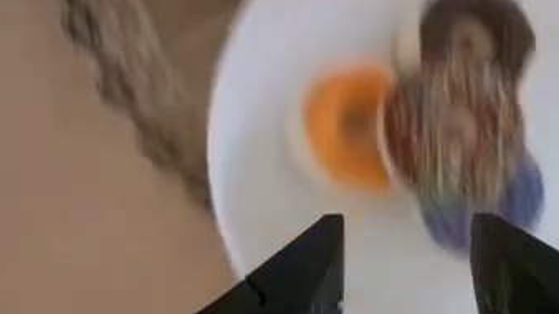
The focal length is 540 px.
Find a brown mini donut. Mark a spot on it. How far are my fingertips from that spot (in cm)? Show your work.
Where the fingertips would meet: pixel (392, 236), depth ≈ 11.0 cm
Brown mini donut: pixel (453, 128), depth ≈ 16.8 cm
Ahead = object depth - fingertip depth = 16.8 - 11.0 = 5.8 cm
Right of the fingertips ≈ 2.5 cm
Down from the fingertips ≈ -2.4 cm
Straight-line distance = √(ahead² + right² + down²) = √(5.8² + 2.5² + (-2.4)²) = 6.8 cm
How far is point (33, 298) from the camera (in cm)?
20.0
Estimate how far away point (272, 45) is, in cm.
19.0
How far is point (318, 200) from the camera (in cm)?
19.2
